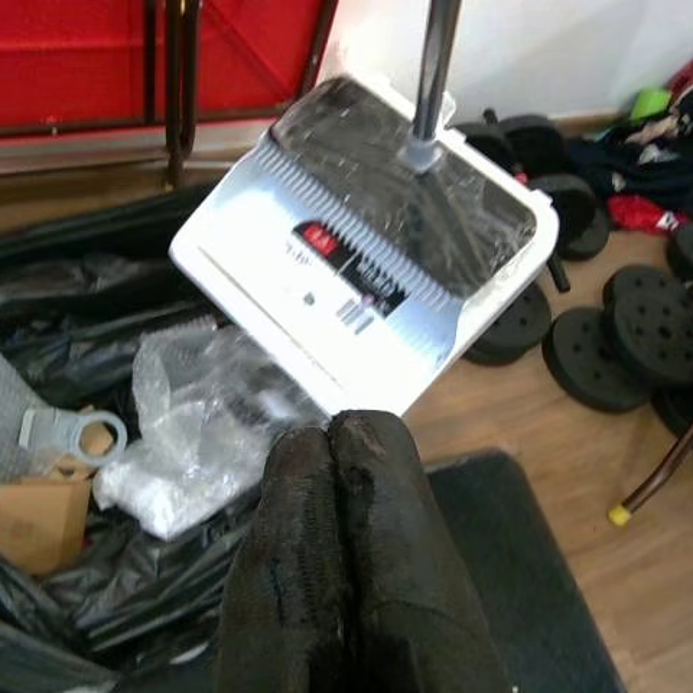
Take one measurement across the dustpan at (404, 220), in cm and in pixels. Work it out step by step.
Physical size ≈ 25.6 cm
Opposite edges: (291, 106), (498, 314)
Apparent size = √((498 - 291)² + (314 - 106)²) = 293 px
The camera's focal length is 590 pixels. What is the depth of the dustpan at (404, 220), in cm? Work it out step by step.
Depth = focal length × physical size / apparent size = 590 × 25.6 / 293 = 51.5 cm
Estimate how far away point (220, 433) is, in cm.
69.2
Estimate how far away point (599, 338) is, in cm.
107.5
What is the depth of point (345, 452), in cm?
7.8
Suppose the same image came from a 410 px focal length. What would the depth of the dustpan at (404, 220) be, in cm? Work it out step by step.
Depth = focal length × physical size / apparent size = 410 × 25.6 / 293 = 35.8 cm
